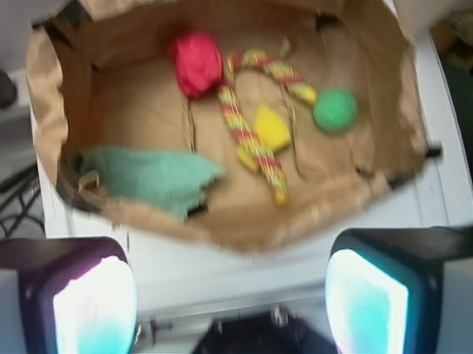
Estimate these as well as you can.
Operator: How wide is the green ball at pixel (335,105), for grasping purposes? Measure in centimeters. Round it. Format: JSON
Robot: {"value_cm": 4}
